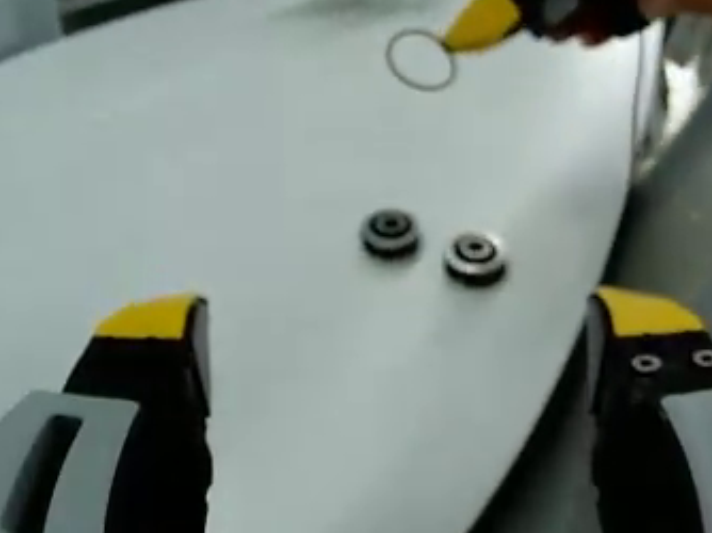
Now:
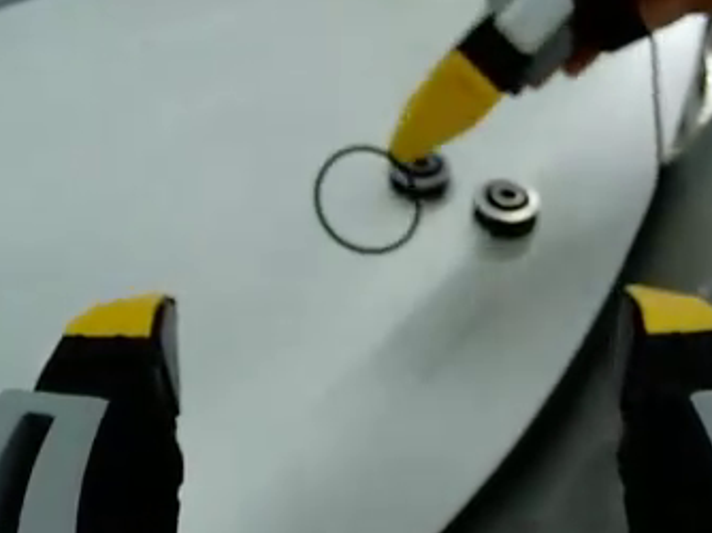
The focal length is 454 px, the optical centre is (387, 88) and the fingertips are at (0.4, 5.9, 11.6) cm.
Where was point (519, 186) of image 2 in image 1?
[485, 238]
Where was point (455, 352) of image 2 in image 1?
[440, 395]
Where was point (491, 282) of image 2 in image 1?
[467, 328]
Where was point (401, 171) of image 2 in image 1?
[373, 232]
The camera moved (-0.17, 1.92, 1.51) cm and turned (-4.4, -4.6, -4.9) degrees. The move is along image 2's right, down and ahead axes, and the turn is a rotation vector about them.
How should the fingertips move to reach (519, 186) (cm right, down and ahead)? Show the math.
Match in image 1: (485, 238)
Lens distortion: too large to triangulate
Estimated depth: about 28.1 cm
Right of the camera: about 8.5 cm
Down from the camera: about 6.4 cm
From the fingertips = (right, down, depth) - fingertips = (8.5, 6.4, 28.1) - (0.4, 5.9, 11.6) = (8.1, 0.5, 16.5) cm
Would the fingertips close on that exact spot? no
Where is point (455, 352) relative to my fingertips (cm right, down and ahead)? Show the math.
Match in image 1: (440, 395)
Lens distortion: too large to triangulate
Estimated depth: about 19.6 cm
Right of the camera: about 3.4 cm
Down from the camera: about 13.1 cm
From the fingertips = (right, down, depth) - fingertips = (3.4, 13.1, 19.6) - (0.4, 5.9, 11.6) = (3.0, 7.2, 8.0) cm
Would the fingertips close on that exact spot? no
